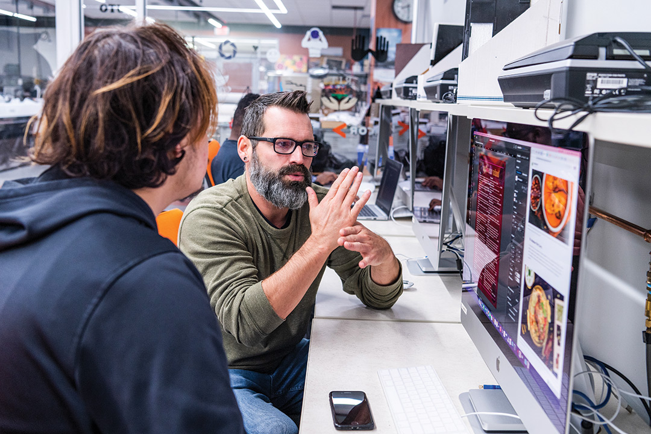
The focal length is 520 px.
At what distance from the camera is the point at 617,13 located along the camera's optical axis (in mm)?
1233

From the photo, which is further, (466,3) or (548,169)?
(466,3)

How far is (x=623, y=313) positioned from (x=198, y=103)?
98 centimetres

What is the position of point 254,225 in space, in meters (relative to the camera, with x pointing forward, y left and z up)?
(1.49, 0.21, -0.02)

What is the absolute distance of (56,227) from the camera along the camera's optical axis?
64cm

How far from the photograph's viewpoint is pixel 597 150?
122 cm

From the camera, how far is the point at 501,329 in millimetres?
923

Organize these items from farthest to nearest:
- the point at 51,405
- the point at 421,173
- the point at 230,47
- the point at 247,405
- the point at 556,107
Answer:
the point at 230,47, the point at 421,173, the point at 247,405, the point at 556,107, the point at 51,405

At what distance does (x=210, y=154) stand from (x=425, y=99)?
5.03ft

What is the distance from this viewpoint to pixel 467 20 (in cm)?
176

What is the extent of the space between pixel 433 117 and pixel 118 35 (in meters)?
1.59

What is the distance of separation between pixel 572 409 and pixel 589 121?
0.40 m

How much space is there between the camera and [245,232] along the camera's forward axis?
4.79ft

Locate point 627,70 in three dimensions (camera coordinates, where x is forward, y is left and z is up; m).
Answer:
(0.70, -0.41, 0.20)

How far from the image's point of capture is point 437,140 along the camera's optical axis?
6.59 ft

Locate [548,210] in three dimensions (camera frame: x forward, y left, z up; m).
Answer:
(0.70, -0.30, 0.01)

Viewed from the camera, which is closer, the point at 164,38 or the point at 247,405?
the point at 164,38

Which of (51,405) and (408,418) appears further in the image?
(408,418)

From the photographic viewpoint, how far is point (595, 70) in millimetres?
705

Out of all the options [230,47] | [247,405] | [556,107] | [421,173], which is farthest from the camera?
[230,47]

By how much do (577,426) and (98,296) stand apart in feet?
2.50

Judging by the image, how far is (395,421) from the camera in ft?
3.25

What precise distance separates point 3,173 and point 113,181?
2.64 metres
